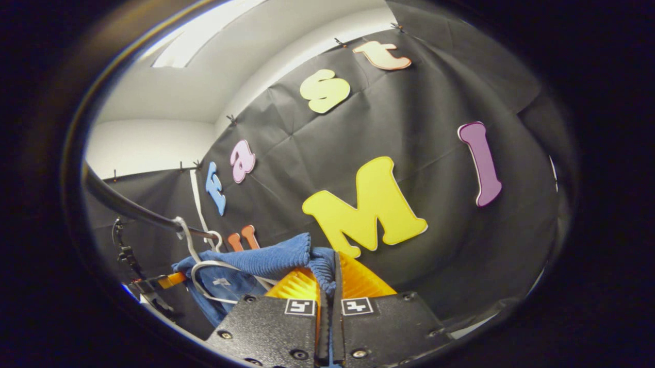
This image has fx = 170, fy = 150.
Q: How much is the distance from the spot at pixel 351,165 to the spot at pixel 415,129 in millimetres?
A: about 248 millimetres
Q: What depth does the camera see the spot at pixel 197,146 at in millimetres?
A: about 1533 millimetres
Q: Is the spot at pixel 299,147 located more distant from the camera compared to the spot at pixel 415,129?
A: yes
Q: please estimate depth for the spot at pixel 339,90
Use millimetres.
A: about 565 millimetres
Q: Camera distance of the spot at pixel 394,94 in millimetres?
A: about 456 millimetres
